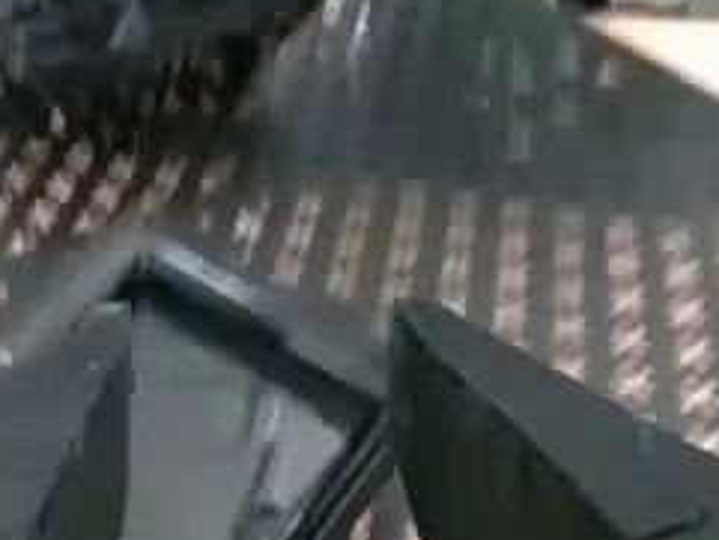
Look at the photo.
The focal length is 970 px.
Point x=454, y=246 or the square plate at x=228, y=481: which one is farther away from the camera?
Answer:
point x=454, y=246
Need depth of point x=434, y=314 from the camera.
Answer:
10.5 cm
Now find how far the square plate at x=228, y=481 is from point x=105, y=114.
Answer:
10.5 cm
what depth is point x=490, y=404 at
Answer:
8.3 cm
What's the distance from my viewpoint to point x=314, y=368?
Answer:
18.3 cm
